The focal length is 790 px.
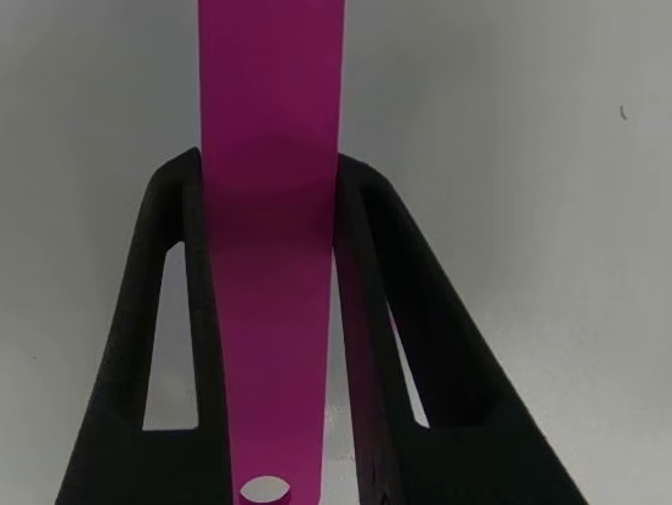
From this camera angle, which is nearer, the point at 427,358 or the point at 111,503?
the point at 111,503

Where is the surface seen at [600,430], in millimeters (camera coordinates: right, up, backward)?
(54, -36, -174)

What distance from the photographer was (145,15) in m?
0.140

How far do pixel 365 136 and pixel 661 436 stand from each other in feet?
0.293

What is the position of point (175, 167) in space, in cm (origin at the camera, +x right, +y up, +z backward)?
(-2.5, 1.3, -12.1)

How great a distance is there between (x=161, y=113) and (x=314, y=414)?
6.2cm

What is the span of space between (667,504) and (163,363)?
111mm

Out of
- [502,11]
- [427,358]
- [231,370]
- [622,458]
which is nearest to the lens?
[427,358]

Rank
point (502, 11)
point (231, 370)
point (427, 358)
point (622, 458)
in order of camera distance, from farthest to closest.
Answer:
point (622, 458), point (502, 11), point (231, 370), point (427, 358)

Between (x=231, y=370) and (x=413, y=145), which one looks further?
(x=413, y=145)

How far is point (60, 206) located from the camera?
14.5cm

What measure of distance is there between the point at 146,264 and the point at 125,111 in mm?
50

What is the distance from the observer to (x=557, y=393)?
17.1 centimetres

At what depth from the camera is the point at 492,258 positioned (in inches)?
6.36

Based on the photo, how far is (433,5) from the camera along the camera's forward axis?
148 mm

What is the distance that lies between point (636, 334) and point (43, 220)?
4.76 inches

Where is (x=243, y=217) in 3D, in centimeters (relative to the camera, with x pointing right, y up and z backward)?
(-1.5, 0.6, -12.1)

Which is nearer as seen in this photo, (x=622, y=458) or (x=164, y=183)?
(x=164, y=183)

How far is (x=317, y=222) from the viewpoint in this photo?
0.123 m

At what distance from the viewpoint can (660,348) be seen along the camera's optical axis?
17.2cm

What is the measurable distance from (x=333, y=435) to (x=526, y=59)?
0.083 m

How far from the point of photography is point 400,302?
0.366 ft

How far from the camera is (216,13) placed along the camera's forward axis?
10.8 cm
